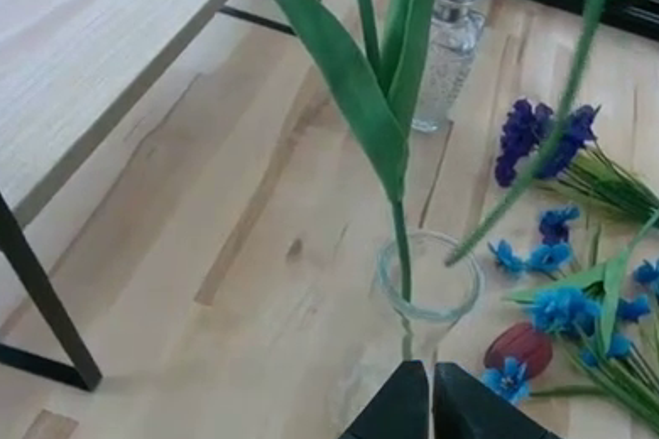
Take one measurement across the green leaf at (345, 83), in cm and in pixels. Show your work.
Real span ≈ 1.4 cm
Edges: (331, 92), (370, 69)
Apparent span = √((370 − 331)² + (92 − 69)²) = 45 px
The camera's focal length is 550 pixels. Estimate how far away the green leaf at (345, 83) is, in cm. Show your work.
Distance = focal length × real span / apparent span = 550 × 1.4 / 45 = 17.1 cm
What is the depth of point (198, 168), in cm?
39.3
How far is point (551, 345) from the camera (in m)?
0.33
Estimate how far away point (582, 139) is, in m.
0.39
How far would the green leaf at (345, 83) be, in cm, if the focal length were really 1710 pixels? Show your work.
Distance = focal length × real span / apparent span = 1710 × 1.4 / 45 = 53.2 cm
